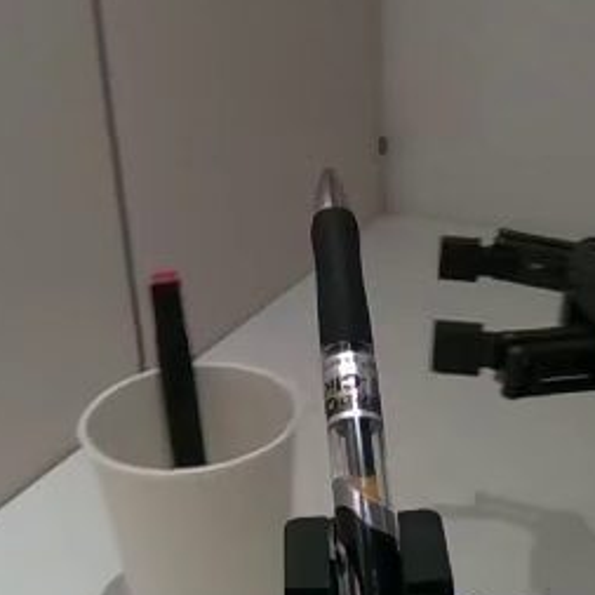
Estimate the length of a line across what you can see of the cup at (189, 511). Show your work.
Physical span ≈ 7.1 cm
Edges: (114, 535), (289, 481)
Span in pixels = √((289 − 114)² + (535 − 481)²) = 183 px
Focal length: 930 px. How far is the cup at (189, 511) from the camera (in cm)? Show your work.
Distance from the camera = focal length × physical span ÷ span in pixels = 930 × 7.1 ÷ 183 = 36.1 cm
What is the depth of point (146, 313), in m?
0.617
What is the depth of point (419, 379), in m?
0.644
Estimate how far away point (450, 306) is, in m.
0.756
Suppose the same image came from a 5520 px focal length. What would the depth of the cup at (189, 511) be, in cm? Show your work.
Distance from the camera = focal length × physical span ÷ span in pixels = 5520 × 7.1 ÷ 183 = 214.2 cm
